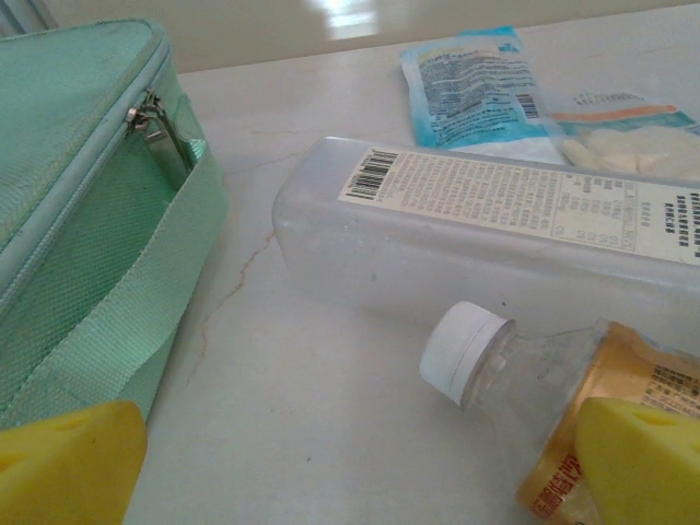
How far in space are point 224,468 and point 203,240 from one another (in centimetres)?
9.1

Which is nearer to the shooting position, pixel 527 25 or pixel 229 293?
pixel 229 293

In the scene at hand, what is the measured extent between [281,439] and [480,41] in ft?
1.029

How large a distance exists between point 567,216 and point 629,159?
0.370 feet

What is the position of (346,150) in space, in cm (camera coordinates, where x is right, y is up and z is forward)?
(-0.2, 4.5, 17.4)

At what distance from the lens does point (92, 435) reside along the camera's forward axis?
0.255 ft

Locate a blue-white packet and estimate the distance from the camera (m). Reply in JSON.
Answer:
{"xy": [470, 89], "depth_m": 0.277}

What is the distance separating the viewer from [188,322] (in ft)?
0.649

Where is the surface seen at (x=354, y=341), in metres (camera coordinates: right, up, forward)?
(0.002, -0.033, 0.179)

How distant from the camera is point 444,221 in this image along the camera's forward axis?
0.459 ft

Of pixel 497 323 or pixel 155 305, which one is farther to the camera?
pixel 155 305

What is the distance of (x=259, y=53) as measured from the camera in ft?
1.379

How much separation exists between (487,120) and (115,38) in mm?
197

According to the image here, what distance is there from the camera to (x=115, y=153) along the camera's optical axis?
0.152 metres

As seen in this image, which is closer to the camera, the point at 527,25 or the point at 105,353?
the point at 105,353

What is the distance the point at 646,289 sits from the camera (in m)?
0.120

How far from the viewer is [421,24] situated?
1.300ft

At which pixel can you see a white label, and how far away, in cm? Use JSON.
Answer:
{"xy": [481, 199], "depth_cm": 14.2}

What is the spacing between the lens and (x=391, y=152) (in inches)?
6.53
